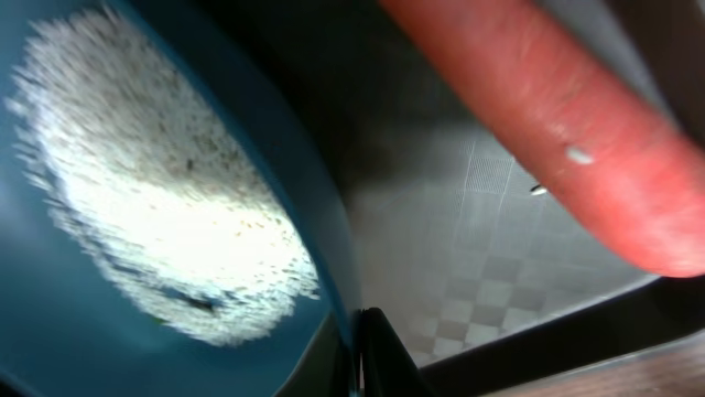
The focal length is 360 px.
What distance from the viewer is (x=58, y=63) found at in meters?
0.120

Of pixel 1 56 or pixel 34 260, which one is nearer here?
pixel 1 56

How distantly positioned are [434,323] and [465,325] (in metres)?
0.013

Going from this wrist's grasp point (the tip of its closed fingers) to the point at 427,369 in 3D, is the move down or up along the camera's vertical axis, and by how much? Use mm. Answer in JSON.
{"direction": "down", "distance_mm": 46}

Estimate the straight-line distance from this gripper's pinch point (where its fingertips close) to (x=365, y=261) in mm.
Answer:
47

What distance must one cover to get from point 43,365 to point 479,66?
0.212 metres

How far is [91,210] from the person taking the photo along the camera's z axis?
0.510ft

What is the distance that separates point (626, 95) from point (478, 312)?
0.096 m

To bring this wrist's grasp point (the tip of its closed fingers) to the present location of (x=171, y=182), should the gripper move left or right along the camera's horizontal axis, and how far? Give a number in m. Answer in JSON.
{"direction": "left", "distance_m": 0.069}

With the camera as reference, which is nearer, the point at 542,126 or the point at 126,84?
the point at 542,126

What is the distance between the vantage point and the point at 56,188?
153mm

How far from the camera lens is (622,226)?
83 millimetres

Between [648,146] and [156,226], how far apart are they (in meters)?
0.166

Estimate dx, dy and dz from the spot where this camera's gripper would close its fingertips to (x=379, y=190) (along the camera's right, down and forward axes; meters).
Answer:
(0.009, -0.037, 0.028)

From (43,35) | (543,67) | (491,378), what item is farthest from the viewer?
(491,378)

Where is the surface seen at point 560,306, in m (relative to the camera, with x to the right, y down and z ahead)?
(0.077, 0.040, 0.133)

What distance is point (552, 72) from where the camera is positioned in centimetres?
7.3

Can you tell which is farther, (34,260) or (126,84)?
(34,260)

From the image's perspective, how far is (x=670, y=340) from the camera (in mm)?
113

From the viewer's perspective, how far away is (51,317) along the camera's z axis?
16.2 cm

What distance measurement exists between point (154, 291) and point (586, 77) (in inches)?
7.44

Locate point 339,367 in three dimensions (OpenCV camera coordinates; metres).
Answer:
(-0.003, 0.032, 0.068)

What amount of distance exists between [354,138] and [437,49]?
4.2 centimetres

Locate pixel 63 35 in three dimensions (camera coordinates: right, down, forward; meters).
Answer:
(-0.093, -0.052, 0.113)

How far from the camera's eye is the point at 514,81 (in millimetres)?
76

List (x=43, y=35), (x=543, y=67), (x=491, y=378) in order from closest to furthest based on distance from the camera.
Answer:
1. (x=543, y=67)
2. (x=43, y=35)
3. (x=491, y=378)

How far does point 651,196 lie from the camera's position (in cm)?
7.8
